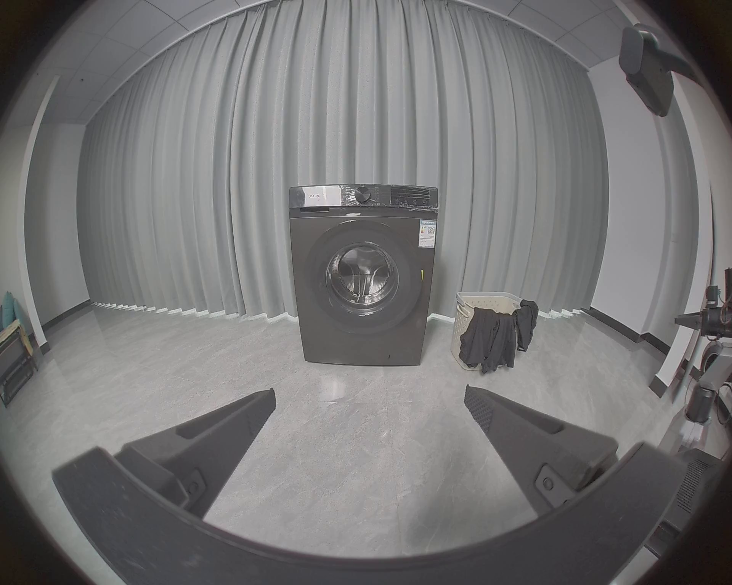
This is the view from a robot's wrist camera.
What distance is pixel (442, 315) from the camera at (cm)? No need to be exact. 148 centimetres
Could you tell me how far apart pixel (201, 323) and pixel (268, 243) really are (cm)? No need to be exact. 87 centimetres
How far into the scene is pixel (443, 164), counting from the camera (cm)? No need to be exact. 112 centimetres
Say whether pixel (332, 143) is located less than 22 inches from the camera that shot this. no
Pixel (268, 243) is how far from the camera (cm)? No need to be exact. 129 centimetres
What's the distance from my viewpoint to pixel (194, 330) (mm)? 1188 millimetres
